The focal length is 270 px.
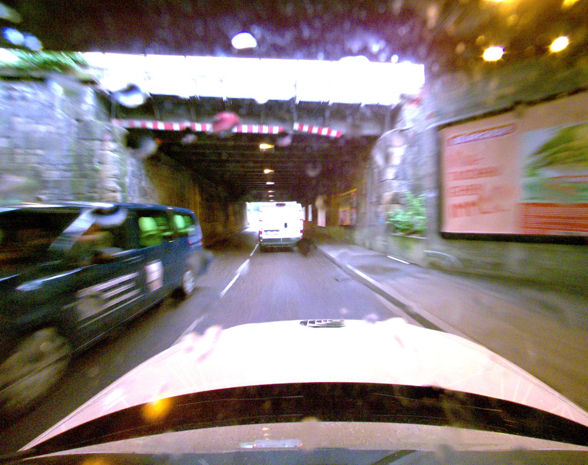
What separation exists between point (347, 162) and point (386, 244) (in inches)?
325

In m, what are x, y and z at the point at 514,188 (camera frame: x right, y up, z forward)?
(4.62, 0.89, 5.29)

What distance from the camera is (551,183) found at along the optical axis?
4823mm

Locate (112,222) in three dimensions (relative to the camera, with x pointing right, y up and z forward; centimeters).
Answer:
(-255, 15, 416)

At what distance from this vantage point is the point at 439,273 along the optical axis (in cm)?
639

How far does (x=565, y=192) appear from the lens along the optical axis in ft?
15.4

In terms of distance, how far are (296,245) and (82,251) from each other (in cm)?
922

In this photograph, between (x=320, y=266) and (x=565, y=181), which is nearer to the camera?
(x=565, y=181)

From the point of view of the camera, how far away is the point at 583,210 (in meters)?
4.50

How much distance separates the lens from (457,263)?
6.39 metres

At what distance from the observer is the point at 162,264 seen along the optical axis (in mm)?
4647

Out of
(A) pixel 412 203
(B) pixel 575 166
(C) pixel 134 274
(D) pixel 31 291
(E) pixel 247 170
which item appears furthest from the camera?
(E) pixel 247 170

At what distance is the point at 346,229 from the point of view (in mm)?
15144

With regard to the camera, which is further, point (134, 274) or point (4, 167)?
point (4, 167)

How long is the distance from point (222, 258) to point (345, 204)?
7278 mm

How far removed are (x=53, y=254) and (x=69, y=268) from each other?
0.20 metres

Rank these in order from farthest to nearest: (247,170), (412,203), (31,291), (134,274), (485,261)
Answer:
(247,170) → (412,203) → (485,261) → (134,274) → (31,291)

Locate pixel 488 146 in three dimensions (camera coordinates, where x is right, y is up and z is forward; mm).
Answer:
(4321, 1870, 5611)

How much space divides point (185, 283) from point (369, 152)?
29.2 feet

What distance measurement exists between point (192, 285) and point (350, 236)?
9819 mm

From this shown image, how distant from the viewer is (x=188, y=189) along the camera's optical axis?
52.1 feet

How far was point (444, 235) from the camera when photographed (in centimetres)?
644

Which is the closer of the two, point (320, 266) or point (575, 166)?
point (575, 166)
